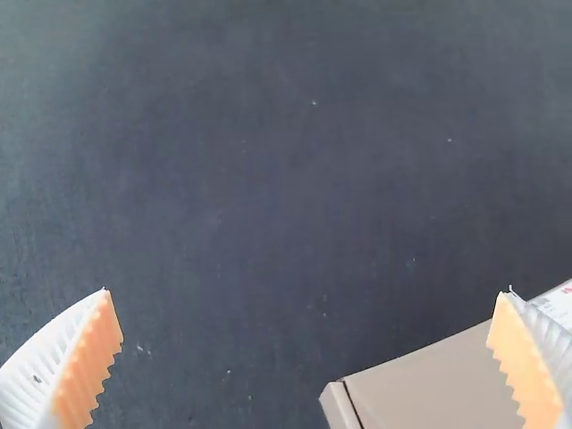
Query: How far away from the viewer does the spot at (x=396, y=77) sit (centimetres)?
Result: 43.9 cm
Query: Checking: how far is the spot at (x=475, y=121) from my camera right now (centimetres)?
Result: 41.9 cm
Query: Find the distance between the spot at (x=288, y=162) and the camera. (in centimetres)
Result: 38.7 cm
Query: When you look at this picture and think about how far things are from the camera, which would you say is nearer, the spot at (x=12, y=96) or the spot at (x=155, y=268)?
Result: the spot at (x=155, y=268)
Query: Guess how far the spot at (x=72, y=283) is from the lens. (in centimetres)
Result: 32.8 cm
